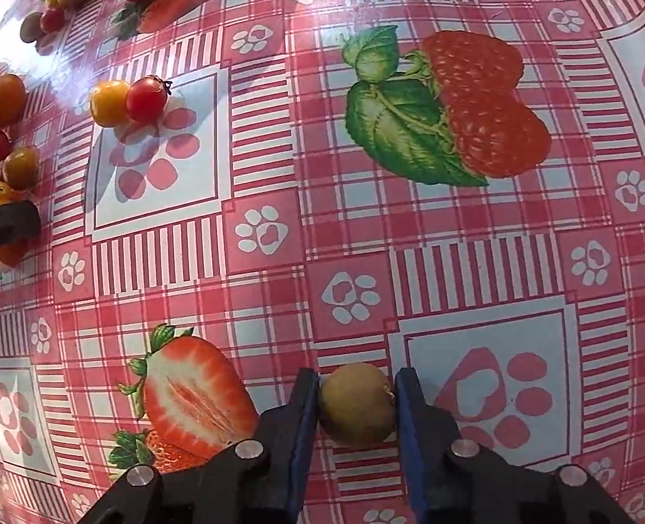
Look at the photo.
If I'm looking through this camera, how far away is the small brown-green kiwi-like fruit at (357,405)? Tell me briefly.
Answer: Looking through the camera, the small brown-green kiwi-like fruit at (357,405) is about 10.4 cm away.
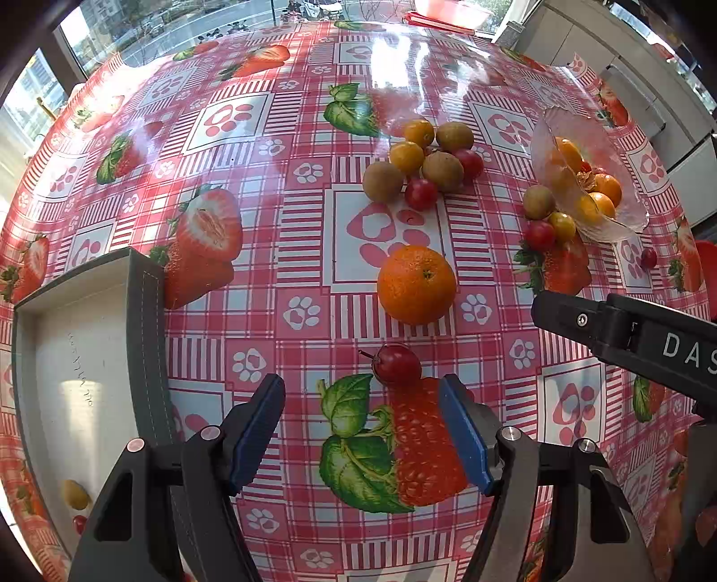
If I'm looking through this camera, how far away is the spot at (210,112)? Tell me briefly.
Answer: Looking through the camera, the spot at (210,112) is about 18.2 cm away.
